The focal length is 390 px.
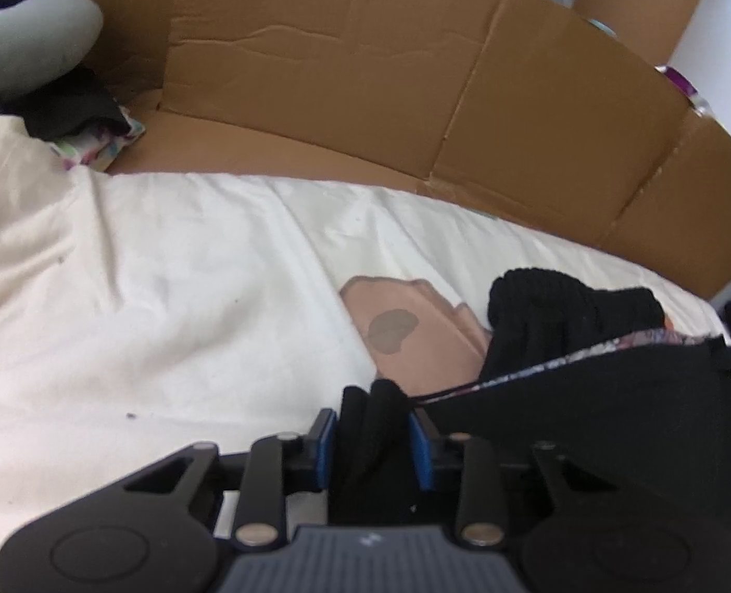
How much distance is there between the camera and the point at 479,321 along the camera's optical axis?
0.22 meters

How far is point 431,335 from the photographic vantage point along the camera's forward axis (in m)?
0.20

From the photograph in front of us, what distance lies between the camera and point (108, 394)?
0.13 m

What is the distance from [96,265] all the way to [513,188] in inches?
13.80

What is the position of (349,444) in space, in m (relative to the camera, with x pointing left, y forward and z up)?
(0.006, 0.132, -0.053)

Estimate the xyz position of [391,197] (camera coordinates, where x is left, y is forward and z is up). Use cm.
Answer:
(-1.9, 27.5, 7.2)

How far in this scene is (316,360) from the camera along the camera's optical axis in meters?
0.17

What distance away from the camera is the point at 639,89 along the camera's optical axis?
0.24 meters

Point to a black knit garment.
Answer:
(609, 422)

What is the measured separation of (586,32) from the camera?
0.23 m

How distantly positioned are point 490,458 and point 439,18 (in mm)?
324

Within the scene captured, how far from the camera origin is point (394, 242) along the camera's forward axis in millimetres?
234

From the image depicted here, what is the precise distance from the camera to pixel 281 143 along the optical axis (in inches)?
13.48

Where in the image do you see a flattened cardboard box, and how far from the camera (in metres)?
(375, 84), 0.308 metres

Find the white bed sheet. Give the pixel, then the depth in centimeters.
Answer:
[166, 302], 16.1 centimeters

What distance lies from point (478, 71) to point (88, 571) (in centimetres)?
36.9

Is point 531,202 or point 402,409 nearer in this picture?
point 402,409

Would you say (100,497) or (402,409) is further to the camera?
(402,409)

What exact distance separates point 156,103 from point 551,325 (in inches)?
16.41

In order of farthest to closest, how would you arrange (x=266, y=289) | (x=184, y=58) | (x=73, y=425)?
(x=184, y=58)
(x=266, y=289)
(x=73, y=425)
